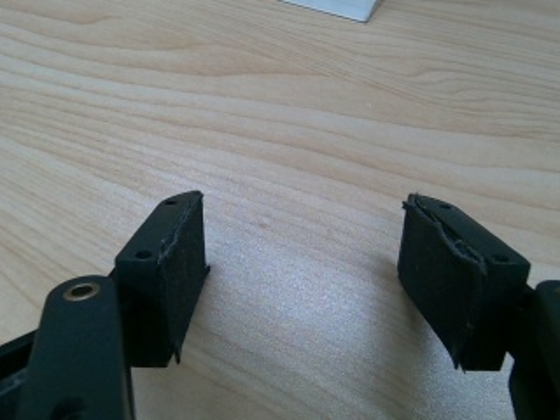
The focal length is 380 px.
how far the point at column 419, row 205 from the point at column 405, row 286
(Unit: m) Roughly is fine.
0.03 m

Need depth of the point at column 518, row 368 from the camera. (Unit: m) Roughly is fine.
0.06 m

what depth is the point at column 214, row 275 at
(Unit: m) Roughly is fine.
0.11 m

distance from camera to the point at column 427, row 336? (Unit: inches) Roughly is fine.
4 in

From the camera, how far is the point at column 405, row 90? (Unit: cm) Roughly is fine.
16 cm

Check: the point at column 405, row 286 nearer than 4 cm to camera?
No

